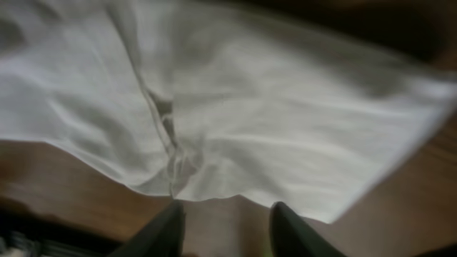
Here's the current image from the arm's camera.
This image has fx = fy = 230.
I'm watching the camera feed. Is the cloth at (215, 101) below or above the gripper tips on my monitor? above
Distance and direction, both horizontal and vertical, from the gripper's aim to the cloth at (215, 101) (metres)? left: 0.008; up: 0.024
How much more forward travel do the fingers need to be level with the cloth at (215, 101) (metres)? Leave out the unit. 0.072
